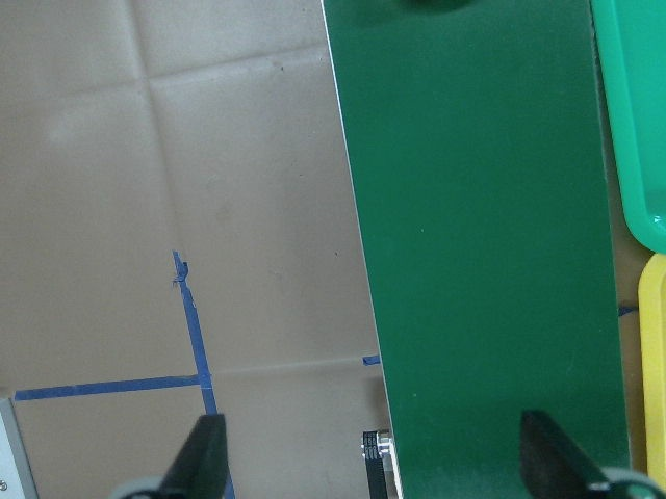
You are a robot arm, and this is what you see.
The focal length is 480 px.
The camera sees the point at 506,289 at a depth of 29.9 centimetres.
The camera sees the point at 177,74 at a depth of 37.3 centimetres.
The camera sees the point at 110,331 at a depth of 41.7 centimetres.
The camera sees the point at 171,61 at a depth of 37.2 centimetres.
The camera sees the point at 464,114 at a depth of 28.5 centimetres.
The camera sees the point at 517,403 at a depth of 31.0 centimetres.
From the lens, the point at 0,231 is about 41.4 centimetres away.
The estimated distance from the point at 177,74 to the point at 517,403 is 34.3 centimetres.
